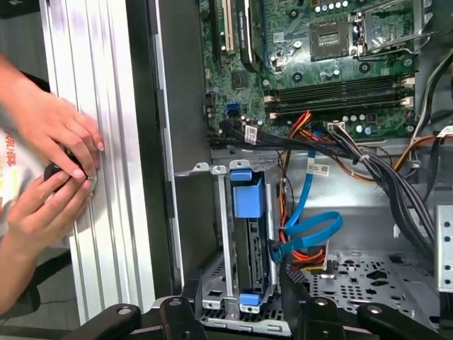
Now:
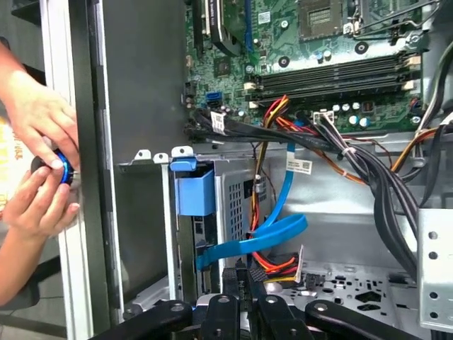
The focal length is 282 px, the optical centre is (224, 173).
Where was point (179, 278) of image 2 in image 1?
[234, 269]
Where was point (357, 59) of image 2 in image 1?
[362, 77]
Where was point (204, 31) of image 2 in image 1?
[223, 47]
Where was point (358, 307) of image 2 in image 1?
[371, 284]
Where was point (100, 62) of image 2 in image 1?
[160, 87]
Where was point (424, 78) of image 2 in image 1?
[415, 94]
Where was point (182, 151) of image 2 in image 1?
[239, 164]
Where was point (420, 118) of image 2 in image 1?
[413, 127]
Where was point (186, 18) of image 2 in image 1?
[203, 33]
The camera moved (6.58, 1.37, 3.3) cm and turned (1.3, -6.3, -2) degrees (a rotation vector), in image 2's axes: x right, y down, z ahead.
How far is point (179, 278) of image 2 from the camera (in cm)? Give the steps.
Same point in image 1: (234, 269)
Lens distortion: small
With the camera's turn undone = (234, 269) rotated by (-1.3, 6.3, 2) degrees = (262, 278)
Parallax in x = 262 − 179 = 83 px
Pixels from centre = 262 − 224 = 38 px
Depth = (focal length × move right − pixels from centre × move ahead) ÷ parallax = (282 × 6.58 − 38 × 3.3) ÷ 83 = (1855.56 − 125.4) ÷ 83 = 1730.16 ÷ 83 = 20.8 cm
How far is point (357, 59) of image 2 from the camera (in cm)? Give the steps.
Same point in image 1: (362, 77)
Lens distortion: small
With the camera's turn undone = (362, 77) rotated by (-1.3, 6.3, 2) degrees = (405, 84)
Parallax in x = 405 − 357 = 48 px
Pixels from centre = 405 − 224 = 181 px
Depth = (focal length × move right − pixels from centre × move ahead) ÷ parallax = (282 × 6.58 − 181 × 3.3) ÷ 48 = (1855.56 − 597.3) ÷ 48 = 1258.26 ÷ 48 = 26.2 cm
